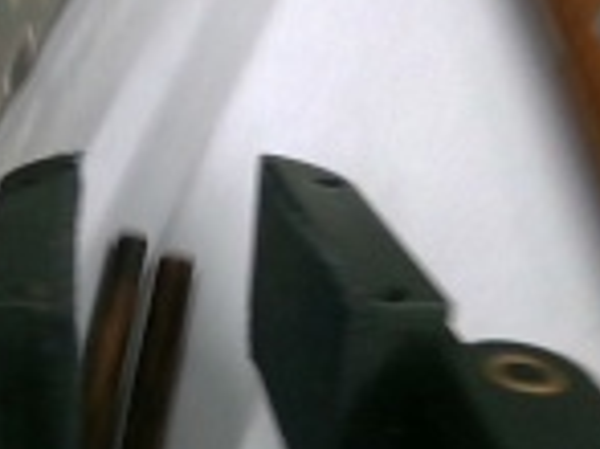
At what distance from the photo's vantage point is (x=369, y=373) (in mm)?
76

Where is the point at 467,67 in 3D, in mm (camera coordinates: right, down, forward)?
(24, -24, 143)

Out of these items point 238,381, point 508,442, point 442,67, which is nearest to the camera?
point 508,442

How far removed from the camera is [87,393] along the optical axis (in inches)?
4.44

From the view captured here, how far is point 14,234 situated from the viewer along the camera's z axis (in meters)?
0.08

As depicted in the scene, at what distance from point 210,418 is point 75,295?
0.149ft

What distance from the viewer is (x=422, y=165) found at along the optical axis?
136mm

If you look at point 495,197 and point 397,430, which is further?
point 495,197

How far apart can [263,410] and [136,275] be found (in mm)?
24

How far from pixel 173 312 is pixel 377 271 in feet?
0.15

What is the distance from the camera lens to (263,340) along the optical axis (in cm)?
9.5

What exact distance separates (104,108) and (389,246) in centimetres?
6.2

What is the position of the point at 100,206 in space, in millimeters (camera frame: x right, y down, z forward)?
(-28, -3, 124)

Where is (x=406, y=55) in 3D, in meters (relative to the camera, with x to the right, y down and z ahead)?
(0.015, -0.026, 0.142)

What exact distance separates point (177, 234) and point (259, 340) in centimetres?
3.0

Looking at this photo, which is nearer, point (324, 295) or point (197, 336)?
point (324, 295)

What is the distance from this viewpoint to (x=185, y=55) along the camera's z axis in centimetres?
13.6

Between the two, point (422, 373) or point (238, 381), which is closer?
point (422, 373)

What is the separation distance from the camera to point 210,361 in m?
0.12

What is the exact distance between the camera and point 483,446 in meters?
0.07

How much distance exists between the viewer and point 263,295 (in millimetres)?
95

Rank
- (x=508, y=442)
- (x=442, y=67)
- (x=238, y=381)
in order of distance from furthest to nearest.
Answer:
1. (x=442, y=67)
2. (x=238, y=381)
3. (x=508, y=442)

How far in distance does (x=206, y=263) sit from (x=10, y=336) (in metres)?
0.06
